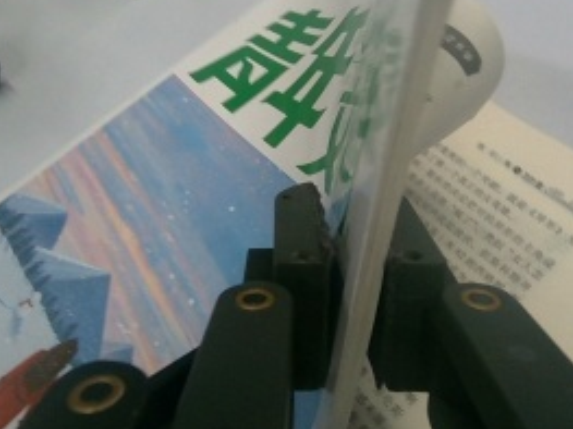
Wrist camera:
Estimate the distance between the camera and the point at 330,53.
Around 0.211 m.
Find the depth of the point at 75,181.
The camera is 0.214 m from the point at 75,181.
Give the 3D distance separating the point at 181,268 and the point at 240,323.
roughly 0.115 m
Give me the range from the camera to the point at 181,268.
Depth: 0.178 m.
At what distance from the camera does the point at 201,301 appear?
0.169 m.
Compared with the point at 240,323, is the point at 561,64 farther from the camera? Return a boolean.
true
